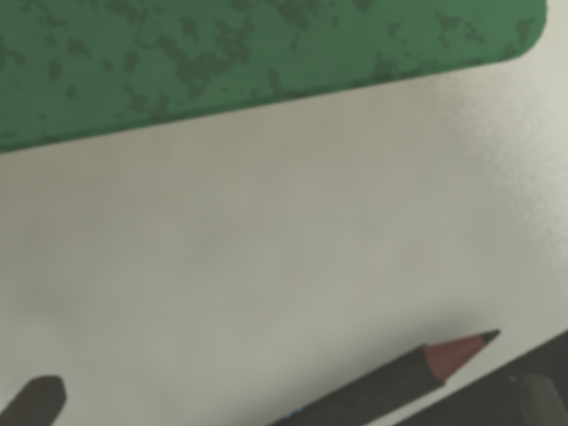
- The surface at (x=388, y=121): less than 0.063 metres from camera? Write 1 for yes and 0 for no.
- 0
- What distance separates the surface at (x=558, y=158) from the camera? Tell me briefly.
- 0.100 metres from the camera.
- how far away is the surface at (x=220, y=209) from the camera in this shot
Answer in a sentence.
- Its depth is about 0.110 metres.
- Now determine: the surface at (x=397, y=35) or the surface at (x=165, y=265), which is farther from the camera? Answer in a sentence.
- My answer is the surface at (x=165, y=265).
